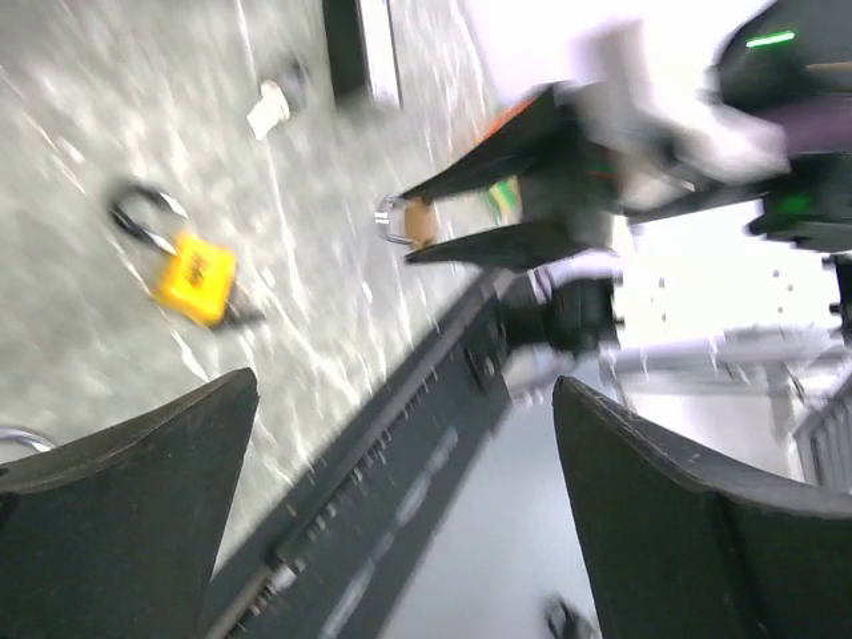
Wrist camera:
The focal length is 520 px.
**Question:** How far is the brass padlock near (196, 282) from me, looking through this camera?
**Answer:** approximately 31.4 cm

